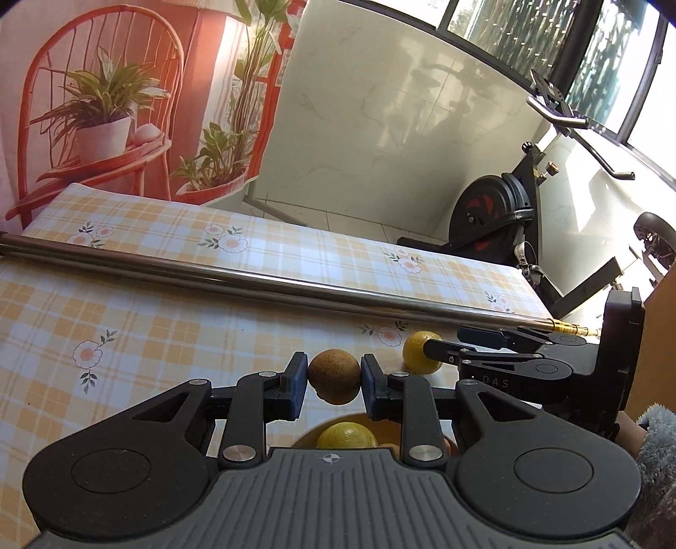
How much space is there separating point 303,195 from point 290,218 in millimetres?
147

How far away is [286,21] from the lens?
0.738m

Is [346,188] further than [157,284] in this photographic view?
Yes

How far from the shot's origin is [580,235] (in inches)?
39.26

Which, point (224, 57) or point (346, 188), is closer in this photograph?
point (224, 57)

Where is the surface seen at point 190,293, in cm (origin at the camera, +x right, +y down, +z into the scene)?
(-14.9, 0.8, 31.1)

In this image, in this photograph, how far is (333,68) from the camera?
104.7cm

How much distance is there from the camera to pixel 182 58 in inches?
20.50

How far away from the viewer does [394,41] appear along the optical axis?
3.237 ft

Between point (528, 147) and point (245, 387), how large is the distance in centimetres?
134.7

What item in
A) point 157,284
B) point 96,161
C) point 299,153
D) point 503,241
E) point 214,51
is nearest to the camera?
point 157,284

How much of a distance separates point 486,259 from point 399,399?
1.254 m

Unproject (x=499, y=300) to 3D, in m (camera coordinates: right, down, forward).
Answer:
(0.288, 0.026, 0.491)

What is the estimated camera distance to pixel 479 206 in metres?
1.260

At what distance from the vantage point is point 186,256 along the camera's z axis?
0.350 meters

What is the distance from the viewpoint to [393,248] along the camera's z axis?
1.695 feet

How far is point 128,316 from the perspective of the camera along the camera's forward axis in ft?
0.863

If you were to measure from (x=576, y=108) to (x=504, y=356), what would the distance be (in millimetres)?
1747

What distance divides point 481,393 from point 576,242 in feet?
4.465

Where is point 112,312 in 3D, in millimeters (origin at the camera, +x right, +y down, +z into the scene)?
(-218, 27, 258)

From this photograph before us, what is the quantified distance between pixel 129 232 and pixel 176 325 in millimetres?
169

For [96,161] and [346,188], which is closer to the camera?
[96,161]

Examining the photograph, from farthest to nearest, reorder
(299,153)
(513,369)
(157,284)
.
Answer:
(299,153)
(157,284)
(513,369)
